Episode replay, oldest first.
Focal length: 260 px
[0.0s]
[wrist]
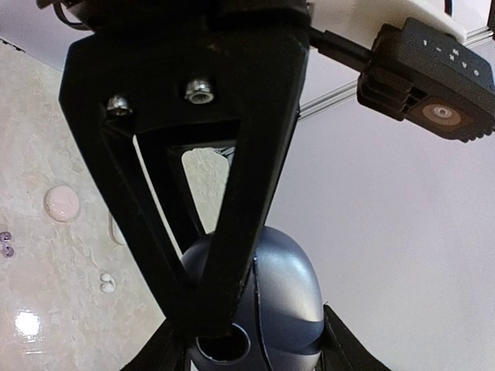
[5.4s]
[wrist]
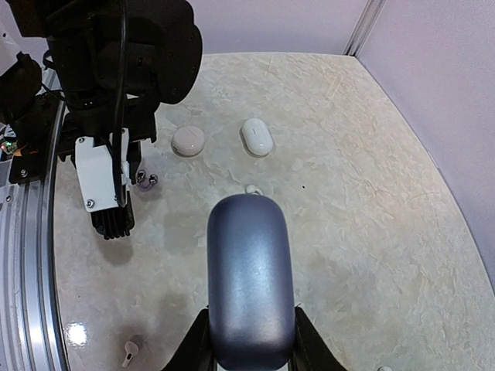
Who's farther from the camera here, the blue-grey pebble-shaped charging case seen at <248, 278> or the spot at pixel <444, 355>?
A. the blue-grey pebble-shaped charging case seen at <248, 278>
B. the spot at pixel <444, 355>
B.
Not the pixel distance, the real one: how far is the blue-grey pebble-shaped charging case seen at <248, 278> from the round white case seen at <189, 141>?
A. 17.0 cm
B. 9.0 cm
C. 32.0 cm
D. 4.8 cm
C.
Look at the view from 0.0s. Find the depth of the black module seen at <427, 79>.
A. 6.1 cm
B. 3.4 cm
A.
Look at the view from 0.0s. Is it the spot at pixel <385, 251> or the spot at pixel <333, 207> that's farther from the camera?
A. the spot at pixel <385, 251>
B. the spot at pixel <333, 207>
B.
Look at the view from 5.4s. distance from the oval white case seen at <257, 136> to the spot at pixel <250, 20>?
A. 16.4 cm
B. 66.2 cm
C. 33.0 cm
C.
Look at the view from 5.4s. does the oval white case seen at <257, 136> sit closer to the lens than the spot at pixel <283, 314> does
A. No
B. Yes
A.
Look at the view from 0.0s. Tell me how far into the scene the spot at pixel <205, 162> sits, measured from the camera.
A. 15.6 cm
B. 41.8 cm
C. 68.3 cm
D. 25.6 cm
C.
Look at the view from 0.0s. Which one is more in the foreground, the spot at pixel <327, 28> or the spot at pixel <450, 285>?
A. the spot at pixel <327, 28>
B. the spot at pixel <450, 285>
A.
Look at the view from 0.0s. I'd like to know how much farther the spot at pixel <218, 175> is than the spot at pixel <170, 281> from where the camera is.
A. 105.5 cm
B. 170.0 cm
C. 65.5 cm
C.
